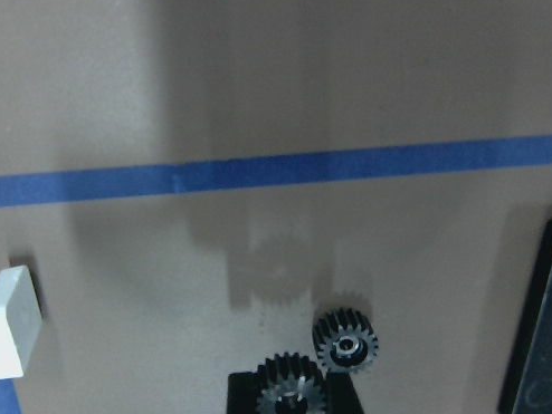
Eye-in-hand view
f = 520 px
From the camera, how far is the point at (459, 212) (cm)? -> 17.6 cm
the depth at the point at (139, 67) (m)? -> 0.148 m
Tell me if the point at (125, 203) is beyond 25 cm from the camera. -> no
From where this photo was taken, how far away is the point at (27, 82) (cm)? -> 14.6 cm
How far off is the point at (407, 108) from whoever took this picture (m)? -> 0.162 m
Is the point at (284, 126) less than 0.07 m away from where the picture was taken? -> no
